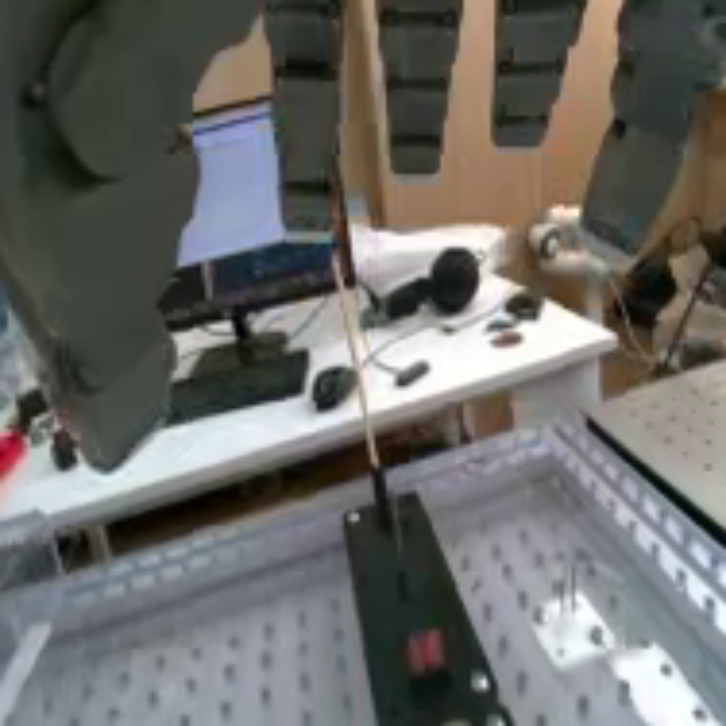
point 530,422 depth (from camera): 0.87 m
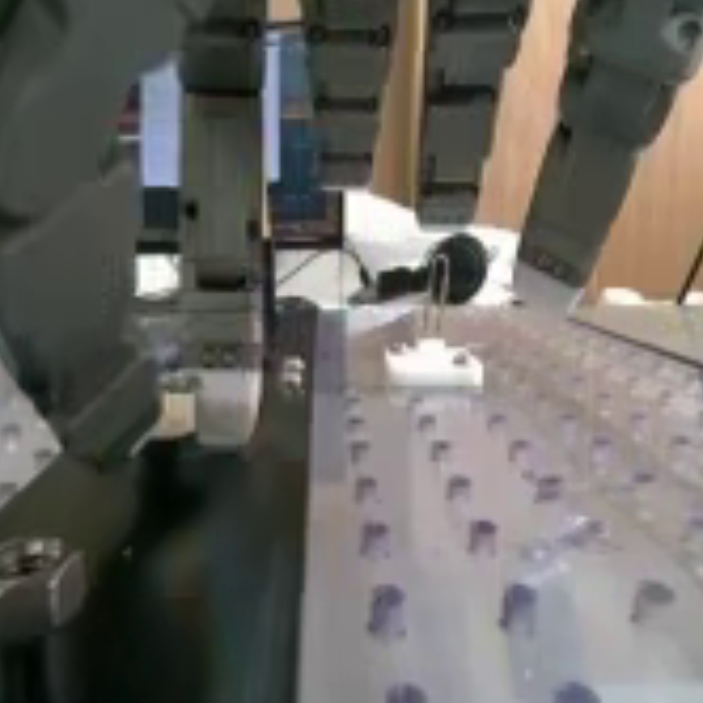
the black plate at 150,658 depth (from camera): 0.08 m
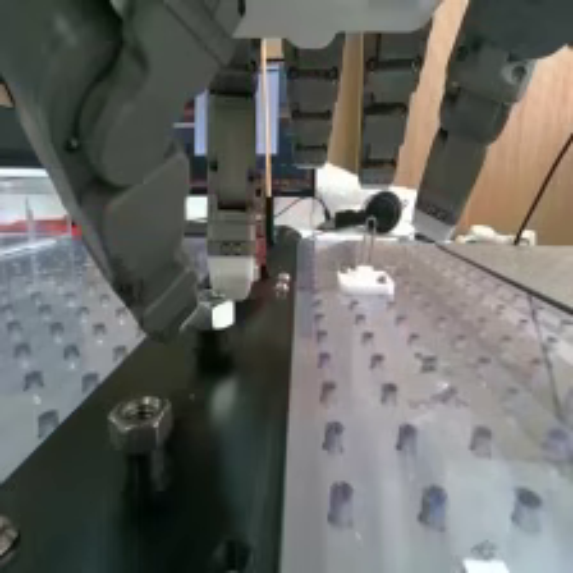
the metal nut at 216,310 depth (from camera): 0.14 m
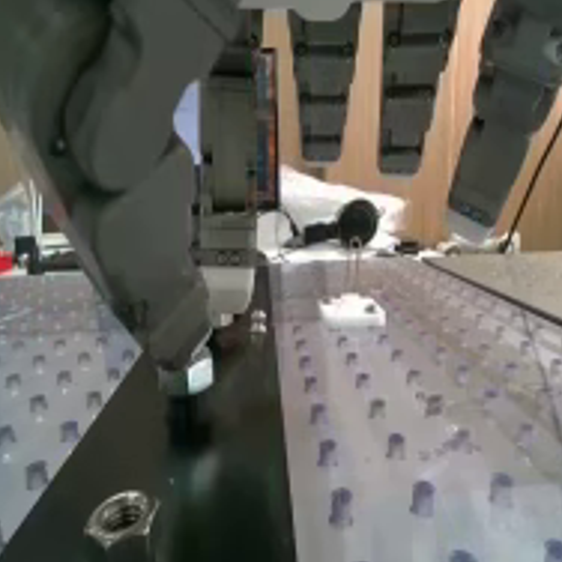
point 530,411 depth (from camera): 0.16 m
